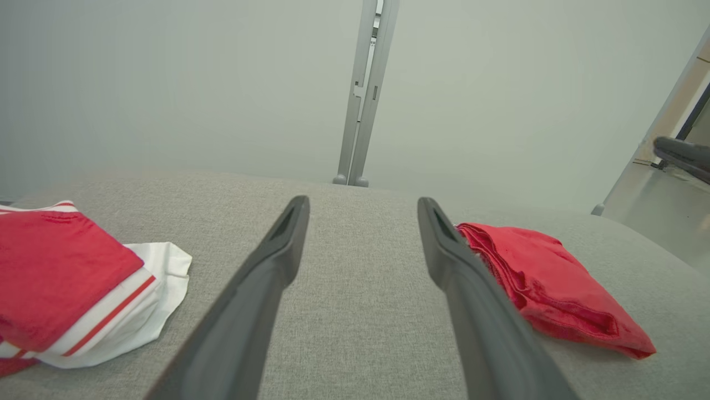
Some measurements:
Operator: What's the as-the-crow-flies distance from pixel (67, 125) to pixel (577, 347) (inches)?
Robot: 41.7 inches
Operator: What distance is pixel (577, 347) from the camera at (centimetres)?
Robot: 24.6 centimetres
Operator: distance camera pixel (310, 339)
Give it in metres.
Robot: 0.212 metres
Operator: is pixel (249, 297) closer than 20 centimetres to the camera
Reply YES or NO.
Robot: YES
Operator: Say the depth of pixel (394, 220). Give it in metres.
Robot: 0.384 metres
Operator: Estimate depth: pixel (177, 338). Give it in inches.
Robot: 7.7 inches
